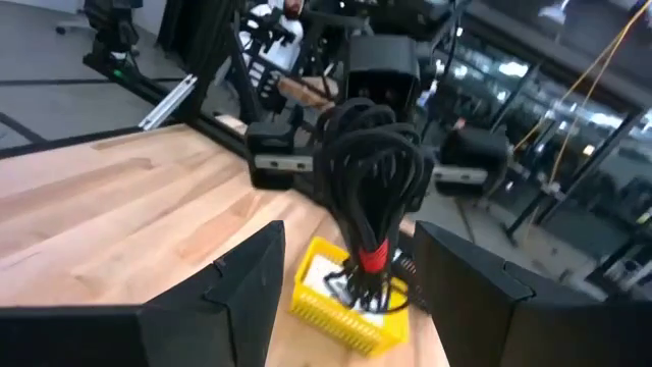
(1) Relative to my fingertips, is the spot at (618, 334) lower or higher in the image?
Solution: The spot at (618, 334) is lower in the image.
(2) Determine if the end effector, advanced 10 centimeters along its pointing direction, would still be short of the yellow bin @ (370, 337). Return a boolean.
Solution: true
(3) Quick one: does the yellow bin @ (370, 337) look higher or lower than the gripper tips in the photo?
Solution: The yellow bin @ (370, 337) is lower in the photo.
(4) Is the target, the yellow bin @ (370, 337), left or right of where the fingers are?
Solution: Hmm, right.
